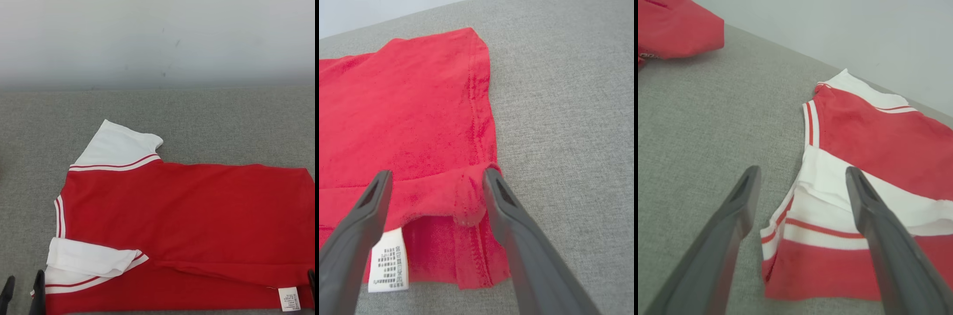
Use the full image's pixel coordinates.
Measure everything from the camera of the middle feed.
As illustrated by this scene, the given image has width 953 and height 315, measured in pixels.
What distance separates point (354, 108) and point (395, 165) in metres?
0.083

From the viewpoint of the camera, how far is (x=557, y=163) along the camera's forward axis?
15.7 centimetres

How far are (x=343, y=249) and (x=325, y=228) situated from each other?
101 millimetres

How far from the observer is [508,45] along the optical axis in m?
0.237

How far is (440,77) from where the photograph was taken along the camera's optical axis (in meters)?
0.199

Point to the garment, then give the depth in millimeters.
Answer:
(332, 114), 200 millimeters

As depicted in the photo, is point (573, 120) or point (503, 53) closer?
point (573, 120)

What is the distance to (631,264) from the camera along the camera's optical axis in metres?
0.124

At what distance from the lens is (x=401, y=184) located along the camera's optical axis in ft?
0.479

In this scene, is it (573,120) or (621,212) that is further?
(573,120)

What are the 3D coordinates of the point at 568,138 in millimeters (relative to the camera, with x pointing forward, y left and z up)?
(166, -61, 13)

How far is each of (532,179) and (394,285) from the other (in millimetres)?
102

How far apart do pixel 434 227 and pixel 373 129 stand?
10.0 cm

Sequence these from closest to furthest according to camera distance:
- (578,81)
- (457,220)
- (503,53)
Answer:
1. (457,220)
2. (578,81)
3. (503,53)

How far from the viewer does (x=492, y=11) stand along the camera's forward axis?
297 mm

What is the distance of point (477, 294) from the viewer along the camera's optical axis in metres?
0.124

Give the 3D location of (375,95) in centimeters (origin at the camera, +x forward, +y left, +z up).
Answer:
(20.6, 9.5, 5.9)

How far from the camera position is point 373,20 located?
1.680 feet
